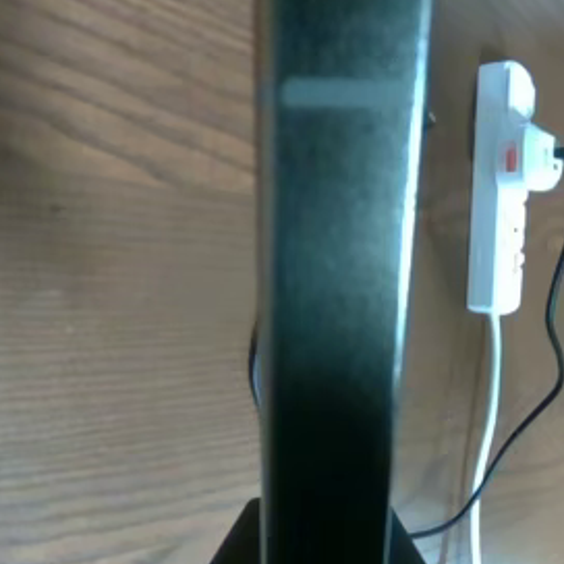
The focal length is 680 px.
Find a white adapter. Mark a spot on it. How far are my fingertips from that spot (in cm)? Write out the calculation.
Where the fingertips would meet: at (313, 536), depth ≈ 9.5 cm
White adapter: at (515, 164), depth ≈ 51.0 cm
Forward = object depth − fingertip depth = 51.0 − 9.5 = 41.5 cm
Right of the fingertips ≈ 14.8 cm
Down from the fingertips ≈ -13.5 cm
Total distance = √(forward² + right² + down²) = √(41.5² + 14.8² + (-13.5)²) = 46.1 cm
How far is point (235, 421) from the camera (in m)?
0.369
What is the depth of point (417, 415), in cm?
51.4
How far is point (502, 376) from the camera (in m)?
0.623
